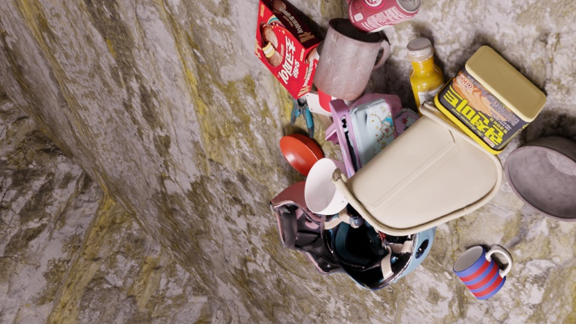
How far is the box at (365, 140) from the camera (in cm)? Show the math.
Edge pixels: (396, 95), (349, 177)
Real span ≈ 16.0 cm
Span in pixels = √((396 − 349)² + (177 − 95)²) = 95 px
Focal length ≈ 640 px
Distance from the camera = focal length × real span / span in pixels = 640 × 16.0 / 95 = 107.8 cm
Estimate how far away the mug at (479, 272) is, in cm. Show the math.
Edge pixels: (465, 286), (507, 251)
Real span ≈ 10.6 cm
Span in pixels = √((507 − 465)² + (286 − 251)²) = 55 px
Distance from the camera = focal length × real span / span in pixels = 640 × 10.6 / 55 = 123.3 cm
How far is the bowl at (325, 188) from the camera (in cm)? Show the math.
Edge pixels: (326, 157), (326, 215)
Real span ≈ 10.7 cm
Span in pixels = 215 − 157 = 58 px
Distance from the camera = focal length × real span / span in pixels = 640 × 10.7 / 58 = 118.1 cm
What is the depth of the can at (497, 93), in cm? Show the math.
Edge pixels: (457, 72), (523, 129)
Real span ≈ 12.7 cm
Span in pixels = √((523 − 457)² + (129 − 72)²) = 87 px
Distance from the camera = focal length × real span / span in pixels = 640 × 12.7 / 87 = 93.4 cm
